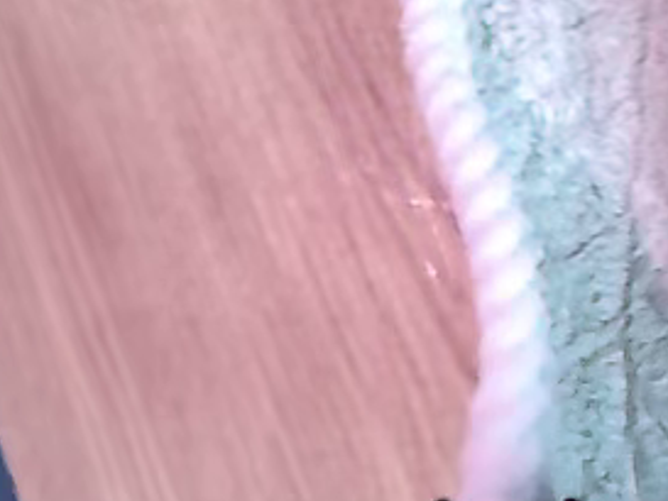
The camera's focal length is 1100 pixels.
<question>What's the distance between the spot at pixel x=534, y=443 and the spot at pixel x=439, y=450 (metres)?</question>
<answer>Just about 0.06m.</answer>
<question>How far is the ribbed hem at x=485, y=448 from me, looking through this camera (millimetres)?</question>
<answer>The depth is 115mm.</answer>
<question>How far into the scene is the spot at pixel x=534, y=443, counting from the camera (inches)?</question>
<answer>Its depth is about 4in.</answer>
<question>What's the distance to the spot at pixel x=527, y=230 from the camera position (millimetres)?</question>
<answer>I'd say 138mm.</answer>
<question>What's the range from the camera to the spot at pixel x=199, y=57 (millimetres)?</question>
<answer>It's about 194mm away.</answer>
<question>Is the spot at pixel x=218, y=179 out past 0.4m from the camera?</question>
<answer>no</answer>
